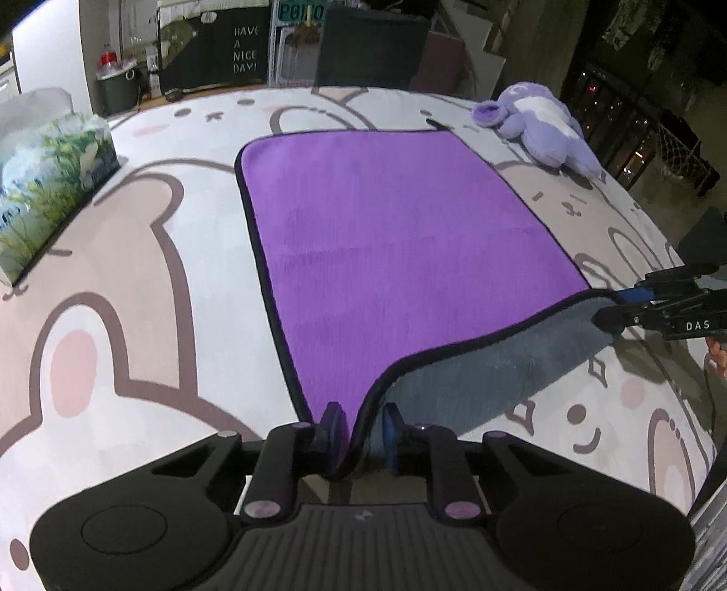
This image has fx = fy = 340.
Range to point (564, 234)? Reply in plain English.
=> Point (564, 234) sits 32.3 centimetres from the camera.
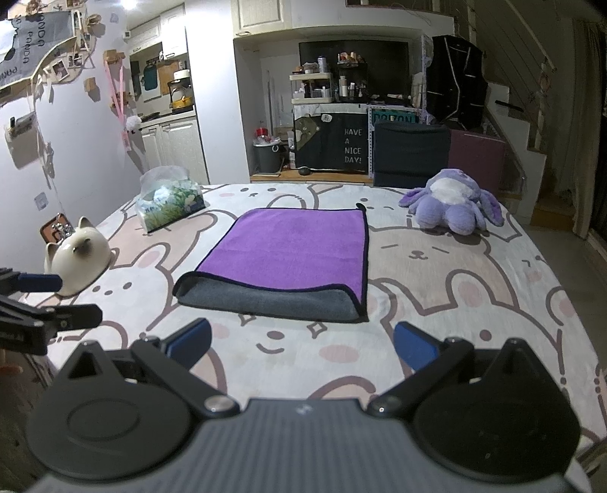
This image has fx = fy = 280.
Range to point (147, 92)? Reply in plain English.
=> Point (147, 92) sits 246.6 centimetres from the camera.
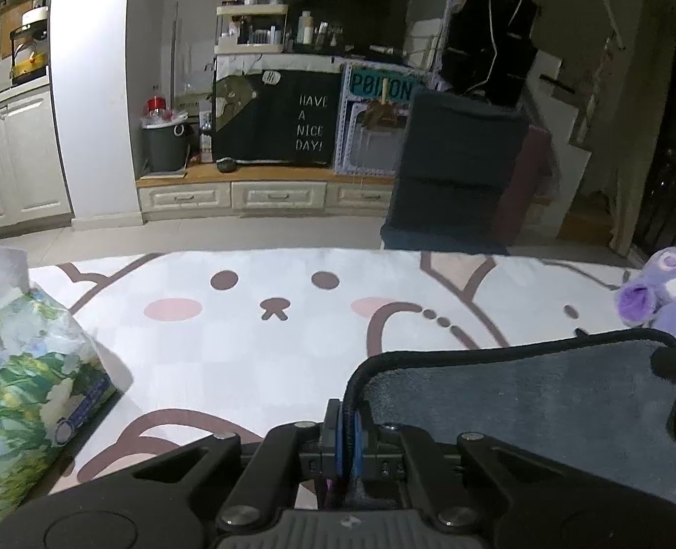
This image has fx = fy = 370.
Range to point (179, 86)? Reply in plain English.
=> Point (179, 86) sits 176.7 centimetres from the camera.
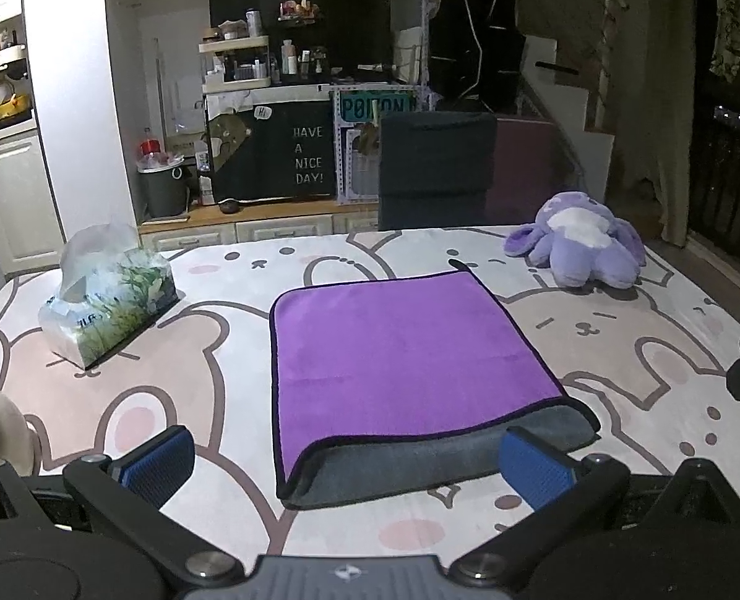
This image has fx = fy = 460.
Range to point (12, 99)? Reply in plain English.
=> Point (12, 99) sits 160.4 centimetres from the camera.
